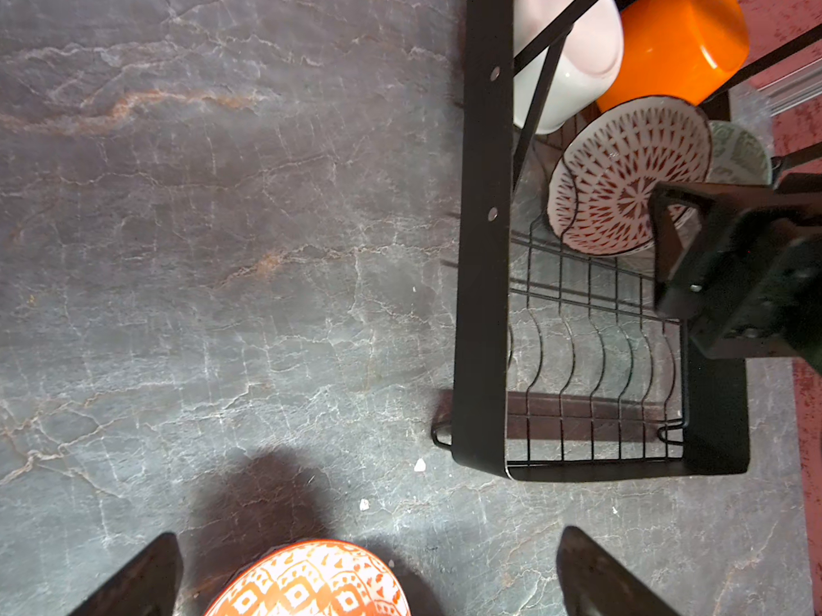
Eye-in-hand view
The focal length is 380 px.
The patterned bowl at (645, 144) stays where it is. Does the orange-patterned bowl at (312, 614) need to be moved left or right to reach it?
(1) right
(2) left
1
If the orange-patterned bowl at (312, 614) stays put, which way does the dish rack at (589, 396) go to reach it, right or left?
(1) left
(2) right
1
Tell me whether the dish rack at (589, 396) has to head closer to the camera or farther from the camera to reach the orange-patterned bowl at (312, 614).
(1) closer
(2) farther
1
